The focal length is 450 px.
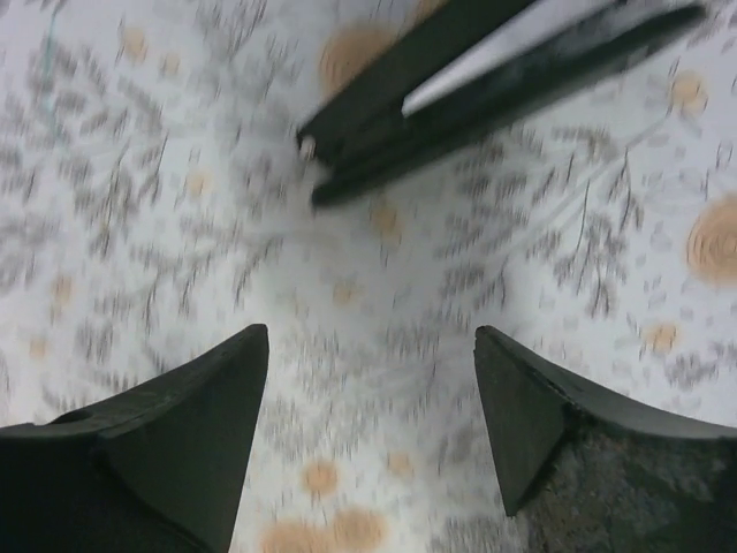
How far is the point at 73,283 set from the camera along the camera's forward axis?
23.7cm

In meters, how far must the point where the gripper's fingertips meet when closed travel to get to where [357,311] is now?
0.076

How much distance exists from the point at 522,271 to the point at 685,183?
3.11 inches

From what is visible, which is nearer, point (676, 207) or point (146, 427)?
point (146, 427)

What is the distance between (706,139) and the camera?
19.1 centimetres

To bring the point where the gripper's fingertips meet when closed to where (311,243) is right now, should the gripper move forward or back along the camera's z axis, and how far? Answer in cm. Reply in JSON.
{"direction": "forward", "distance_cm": 7.0}

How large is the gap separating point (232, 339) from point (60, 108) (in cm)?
17.3

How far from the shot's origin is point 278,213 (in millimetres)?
217

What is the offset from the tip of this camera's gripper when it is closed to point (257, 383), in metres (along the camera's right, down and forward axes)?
(-0.035, 0.013, -0.011)

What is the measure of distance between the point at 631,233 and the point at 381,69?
5.20 inches

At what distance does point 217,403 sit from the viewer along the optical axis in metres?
0.102

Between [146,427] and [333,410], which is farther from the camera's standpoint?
[333,410]

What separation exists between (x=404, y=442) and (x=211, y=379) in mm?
162

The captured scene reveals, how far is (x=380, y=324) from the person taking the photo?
0.225 m

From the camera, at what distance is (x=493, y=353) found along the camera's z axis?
5.04 inches

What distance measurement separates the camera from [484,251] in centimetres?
21.1

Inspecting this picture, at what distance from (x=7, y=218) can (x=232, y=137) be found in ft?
0.428

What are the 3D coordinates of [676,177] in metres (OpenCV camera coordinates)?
(0.133, -0.046, 0.196)

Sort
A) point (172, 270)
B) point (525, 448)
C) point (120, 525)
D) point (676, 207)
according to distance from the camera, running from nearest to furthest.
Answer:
1. point (120, 525)
2. point (525, 448)
3. point (676, 207)
4. point (172, 270)

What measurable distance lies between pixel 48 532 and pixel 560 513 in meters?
0.081

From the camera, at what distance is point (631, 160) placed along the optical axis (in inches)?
7.71

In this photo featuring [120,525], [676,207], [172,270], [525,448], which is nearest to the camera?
[120,525]

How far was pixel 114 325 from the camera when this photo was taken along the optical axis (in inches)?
9.44

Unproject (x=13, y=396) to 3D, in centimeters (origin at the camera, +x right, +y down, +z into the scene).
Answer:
(-20.7, 6.6, 25.7)

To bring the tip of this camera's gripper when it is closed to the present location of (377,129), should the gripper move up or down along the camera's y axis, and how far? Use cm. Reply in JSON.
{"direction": "up", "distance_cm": 7.8}

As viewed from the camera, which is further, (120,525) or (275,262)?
(275,262)

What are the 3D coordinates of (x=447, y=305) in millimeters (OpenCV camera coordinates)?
(36, 12, 219)
